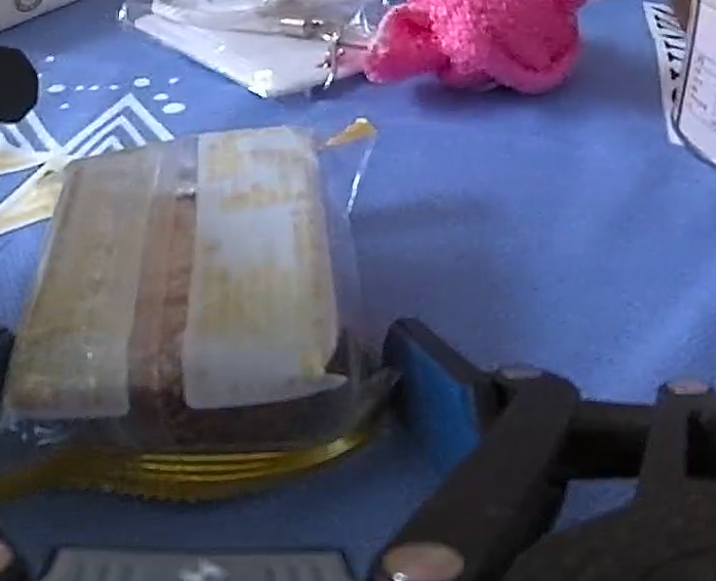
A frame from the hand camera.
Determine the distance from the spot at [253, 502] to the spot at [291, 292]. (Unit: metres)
Roughly 0.035 m.

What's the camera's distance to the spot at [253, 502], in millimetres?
About 123 mm.

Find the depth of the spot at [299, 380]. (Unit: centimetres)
It's about 11.2 cm away.

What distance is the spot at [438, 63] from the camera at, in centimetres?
Somewhere near 24.1 cm.

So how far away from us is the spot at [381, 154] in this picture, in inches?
Looks like 8.9 in.

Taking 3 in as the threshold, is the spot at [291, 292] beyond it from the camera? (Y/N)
Y.

